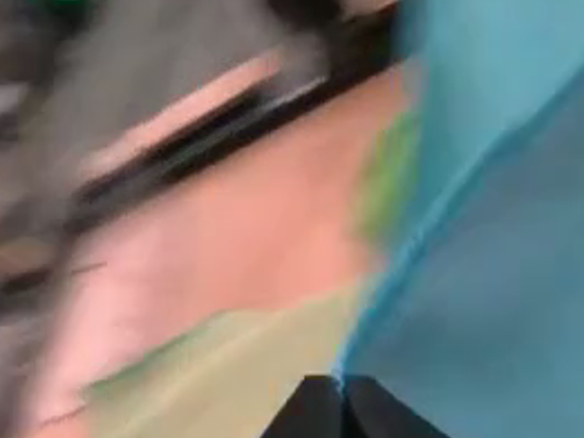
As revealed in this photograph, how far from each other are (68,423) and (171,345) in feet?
0.374

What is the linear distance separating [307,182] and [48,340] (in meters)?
0.307

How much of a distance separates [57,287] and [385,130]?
0.399 metres

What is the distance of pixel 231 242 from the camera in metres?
0.627

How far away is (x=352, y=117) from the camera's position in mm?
648

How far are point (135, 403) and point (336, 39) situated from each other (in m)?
0.368

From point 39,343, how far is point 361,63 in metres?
0.413

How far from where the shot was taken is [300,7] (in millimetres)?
656

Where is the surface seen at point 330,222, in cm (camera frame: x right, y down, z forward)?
(2.9, 0.4, 56.4)

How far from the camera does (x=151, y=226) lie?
28.99 inches

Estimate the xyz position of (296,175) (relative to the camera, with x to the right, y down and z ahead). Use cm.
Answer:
(0.3, -3.7, 64.0)

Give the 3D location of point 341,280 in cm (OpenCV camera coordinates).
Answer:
(3.4, 4.4, 50.8)

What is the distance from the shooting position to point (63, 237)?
82.0cm

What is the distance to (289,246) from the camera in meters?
0.573

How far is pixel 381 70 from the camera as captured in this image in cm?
67.5

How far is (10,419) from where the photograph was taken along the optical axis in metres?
0.635

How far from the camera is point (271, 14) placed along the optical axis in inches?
26.45

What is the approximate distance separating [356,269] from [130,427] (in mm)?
202
